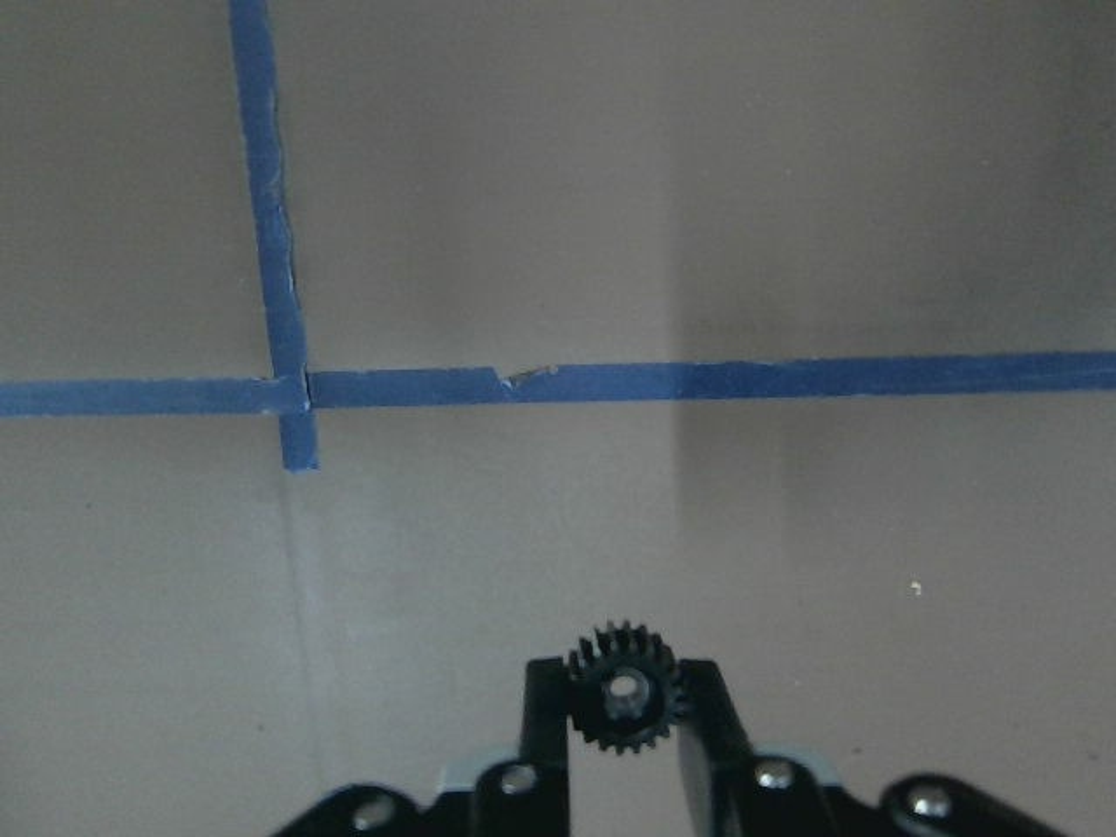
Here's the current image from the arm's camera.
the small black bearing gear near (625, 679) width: 2.0 cm.
